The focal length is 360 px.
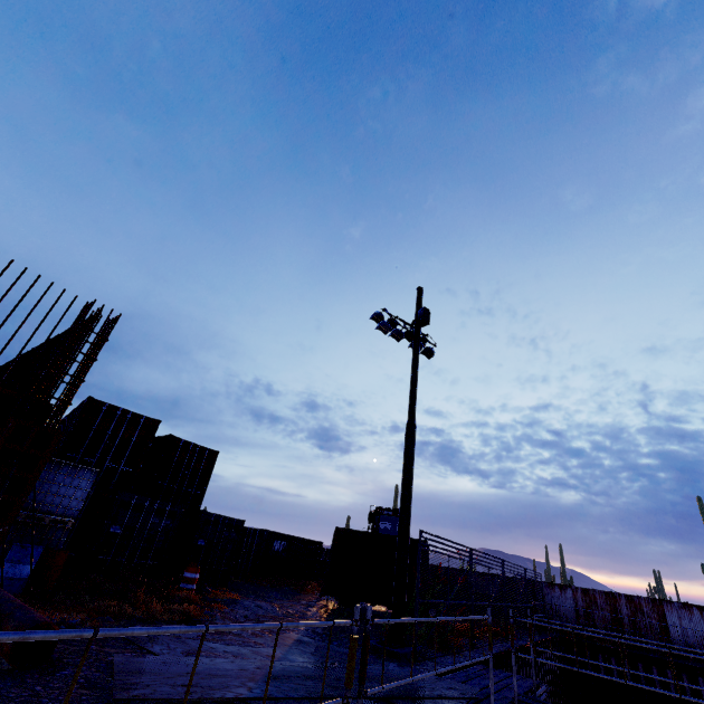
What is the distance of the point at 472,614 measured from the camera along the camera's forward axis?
35.8 feet

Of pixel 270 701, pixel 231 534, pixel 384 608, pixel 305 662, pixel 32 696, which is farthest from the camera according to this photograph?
pixel 384 608

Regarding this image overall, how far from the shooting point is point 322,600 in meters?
16.0

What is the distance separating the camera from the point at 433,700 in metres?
5.56

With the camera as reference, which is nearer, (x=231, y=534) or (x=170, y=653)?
(x=170, y=653)

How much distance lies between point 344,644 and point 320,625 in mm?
7379

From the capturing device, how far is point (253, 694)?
458cm

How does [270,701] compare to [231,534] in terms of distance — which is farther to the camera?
[231,534]

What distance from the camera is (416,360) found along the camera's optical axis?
12.6 meters

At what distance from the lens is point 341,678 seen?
575 cm

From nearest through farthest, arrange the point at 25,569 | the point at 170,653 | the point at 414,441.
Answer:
the point at 170,653, the point at 25,569, the point at 414,441

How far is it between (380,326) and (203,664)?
10305 mm

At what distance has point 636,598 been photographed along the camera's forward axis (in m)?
18.7

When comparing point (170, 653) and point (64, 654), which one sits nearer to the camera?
point (64, 654)

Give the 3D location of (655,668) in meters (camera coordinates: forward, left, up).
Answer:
(15.59, -13.38, -14.00)

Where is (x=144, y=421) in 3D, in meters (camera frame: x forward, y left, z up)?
(12.94, 7.49, -2.56)

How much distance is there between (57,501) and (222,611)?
5.35 m

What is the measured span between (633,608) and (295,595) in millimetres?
17572

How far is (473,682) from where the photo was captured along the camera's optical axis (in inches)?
277

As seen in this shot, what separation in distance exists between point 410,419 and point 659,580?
265 ft

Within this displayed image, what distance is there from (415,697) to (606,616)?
20475mm

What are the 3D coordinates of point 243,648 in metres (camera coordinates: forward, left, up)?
(6.60, 2.02, -5.53)

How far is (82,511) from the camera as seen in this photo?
35.3 feet
